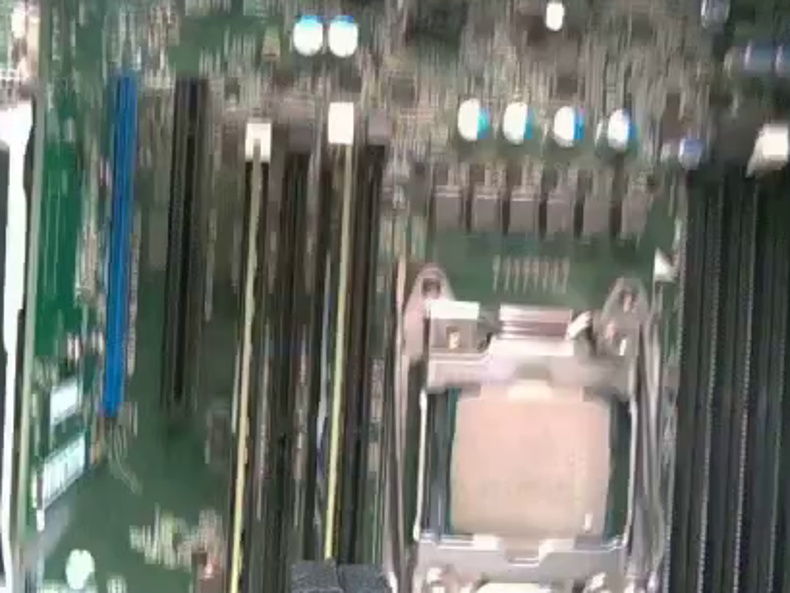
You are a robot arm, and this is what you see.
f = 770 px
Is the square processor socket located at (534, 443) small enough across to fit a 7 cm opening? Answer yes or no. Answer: yes
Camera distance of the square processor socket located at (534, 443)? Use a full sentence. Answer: From where the picture was taken, the square processor socket located at (534, 443) is about 20.9 cm away.
